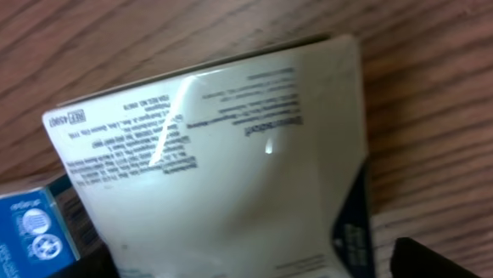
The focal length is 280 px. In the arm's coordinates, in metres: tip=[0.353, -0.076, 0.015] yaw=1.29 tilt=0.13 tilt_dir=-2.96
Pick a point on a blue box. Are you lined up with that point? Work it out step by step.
Blue box: at (43, 230)
Where the gripper would land: (260, 253)
Gap right in the image ≈ -0.075 m
Gap up in the image ≈ 0.007 m
Image right, in the arm's axes = (cos(yaw), sin(yaw)) = (cos(1.29), sin(1.29)) = (0.277, 0.961)
Image up, in the arm's axes = (-sin(yaw), cos(yaw)) = (-0.961, 0.277)
Move = gap right · image right + gap up · image up = -0.075 · (0.277, 0.961) + 0.007 · (-0.961, 0.277) = (-0.028, -0.070) m
New position = tip + move = (0.353, -0.076) + (-0.028, -0.070) = (0.325, -0.146) m
Length of the move = √((-0.028)² + (-0.070)²) = 0.075 m
Lined up (within 0.02 m)? 0.075 ≥ 0.02, so no
